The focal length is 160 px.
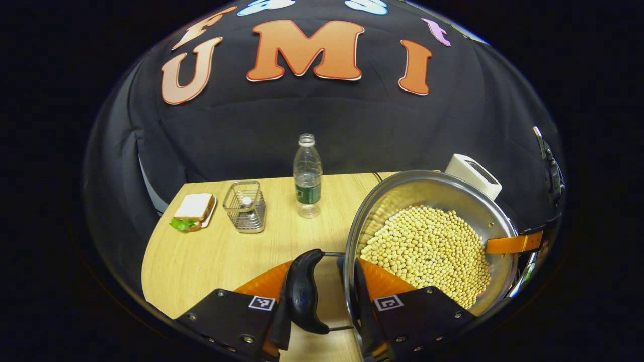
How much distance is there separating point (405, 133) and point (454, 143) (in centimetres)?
31.6

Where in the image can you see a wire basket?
(245, 206)

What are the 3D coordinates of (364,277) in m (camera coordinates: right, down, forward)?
(0.033, 0.081, 0.100)

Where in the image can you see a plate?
(206, 222)

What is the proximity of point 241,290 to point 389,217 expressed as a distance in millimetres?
192

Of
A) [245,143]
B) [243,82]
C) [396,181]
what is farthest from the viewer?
[245,143]

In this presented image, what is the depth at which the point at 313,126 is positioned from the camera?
0.466 metres

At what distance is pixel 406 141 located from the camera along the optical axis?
0.532 metres

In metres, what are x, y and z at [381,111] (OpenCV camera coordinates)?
(0.197, -0.266, 0.448)

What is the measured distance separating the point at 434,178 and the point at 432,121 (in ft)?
1.613

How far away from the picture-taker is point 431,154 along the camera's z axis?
579 mm

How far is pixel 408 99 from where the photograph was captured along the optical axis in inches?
16.30

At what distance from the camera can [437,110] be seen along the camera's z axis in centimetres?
43.8

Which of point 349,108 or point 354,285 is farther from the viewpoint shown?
point 349,108

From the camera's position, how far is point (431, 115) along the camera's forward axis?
17.97 inches

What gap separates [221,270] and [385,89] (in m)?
0.649

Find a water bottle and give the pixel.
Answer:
(307, 176)

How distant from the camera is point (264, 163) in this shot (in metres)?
0.528

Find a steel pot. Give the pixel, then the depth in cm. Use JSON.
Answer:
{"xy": [402, 189], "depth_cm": 18.1}

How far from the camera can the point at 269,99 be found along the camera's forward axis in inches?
15.21
